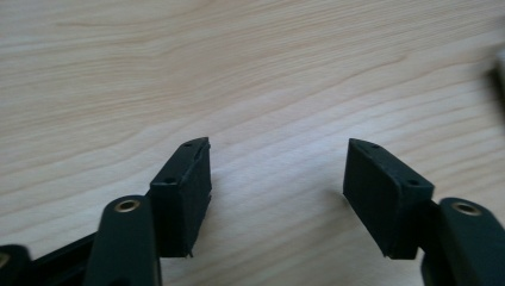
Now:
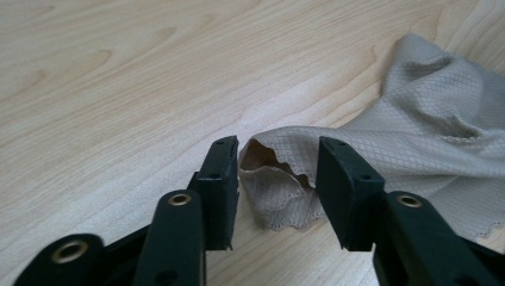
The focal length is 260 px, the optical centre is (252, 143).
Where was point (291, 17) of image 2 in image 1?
out of view
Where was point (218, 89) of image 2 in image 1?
[378, 31]
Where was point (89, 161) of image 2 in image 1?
[256, 71]
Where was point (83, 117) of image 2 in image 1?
[249, 35]
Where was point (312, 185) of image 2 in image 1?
moved
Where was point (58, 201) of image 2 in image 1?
[229, 98]
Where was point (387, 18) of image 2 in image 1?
out of view
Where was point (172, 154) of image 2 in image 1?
[336, 78]
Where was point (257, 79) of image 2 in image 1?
[419, 28]
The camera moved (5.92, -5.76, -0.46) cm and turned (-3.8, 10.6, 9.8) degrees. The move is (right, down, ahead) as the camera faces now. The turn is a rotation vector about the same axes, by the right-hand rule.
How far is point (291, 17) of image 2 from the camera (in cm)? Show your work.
Same point in image 1: out of view, so can't triangulate
Depth: about 22.4 cm
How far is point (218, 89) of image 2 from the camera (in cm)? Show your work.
Same point in image 1: (378, 31)
Lens distortion: small
With the camera's turn undone = (378, 31) rotated by (3.8, -10.6, -9.8) degrees = (305, 2)
Disparity in x = 305 - 218 = 87 px
Pixels from centre = 305 - 252 = 53 px
Depth = (focal length * move right - pixels from centre * move ahead) / disparity = (260 * 5.92 - 53 * (-0.46)) / 87 = (1539.2 - (-24.38)) / 87 = 1563.58 / 87 = 18.0 cm
